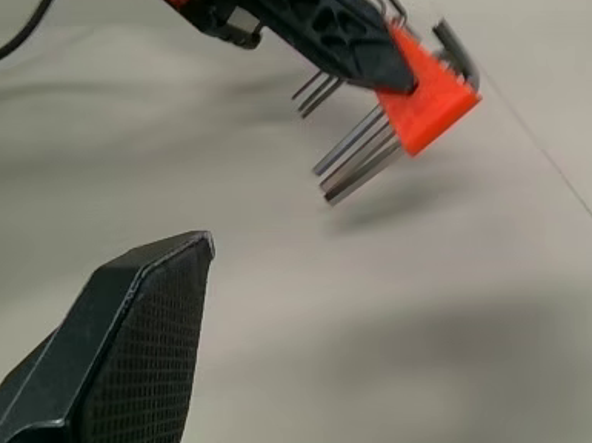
How far back from point (169, 136) is point (526, 109) along the optical axis? Give it in millimeters. Just the number. -> 72
please estimate depth for the holder at (432, 108)
Give it in millimeters. Just the number. -> 216
Identify the one closer to the camera: point (429, 94) or point (142, 348). -> point (142, 348)
Based on this photo, what's the distance between point (429, 94) and the holder at (432, 108)? Give it in millimeters. Just the number. -> 6
Tell me the depth offset from point (99, 336) to point (180, 3). Give it in millimeters. Just the number. -> 186
how far apart point (526, 109) and point (99, 336)
Give it in millimeters. Just the number. -> 369
Tell me the distance between point (142, 348) and point (169, 136). Give it in millimeters. Just the number. -> 250
Could you estimate how far point (357, 45) is from the camera? Give it in millimeters. Just the number. -> 221
